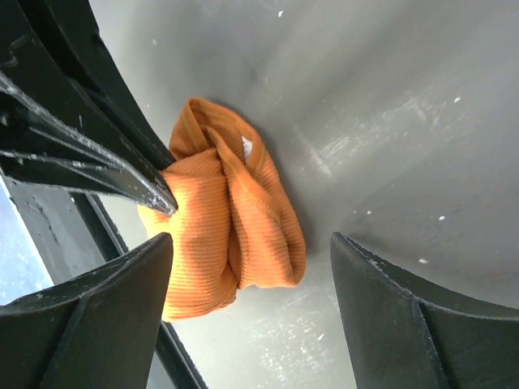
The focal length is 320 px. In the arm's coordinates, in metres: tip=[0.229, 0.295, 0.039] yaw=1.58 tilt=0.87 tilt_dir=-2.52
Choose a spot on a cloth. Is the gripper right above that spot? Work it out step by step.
Cloth: at (235, 230)
Where the gripper would land: (258, 236)
Offset right in the picture: about -0.019 m
Offset up in the picture: about -0.002 m
Picture right, in the arm's axes = (cos(yaw), sin(yaw)) = (cos(1.58), sin(1.58)) = (-0.009, 1.000)
Picture up, in the arm's axes = (-sin(yaw), cos(yaw)) = (-1.000, -0.009)
Move = offset right * picture right + offset up * picture up = -0.019 * (-0.009, 1.000) + (-0.002) * (-1.000, -0.009) = (0.002, -0.019) m
Goal = tip + move = (0.229, 0.295) + (0.002, -0.019) = (0.231, 0.276) m
Length of the move = sqrt(0.002^2 + (-0.019)^2) = 0.019 m
Lined up (within 0.02 m)? 0.019 < 0.02, so yes
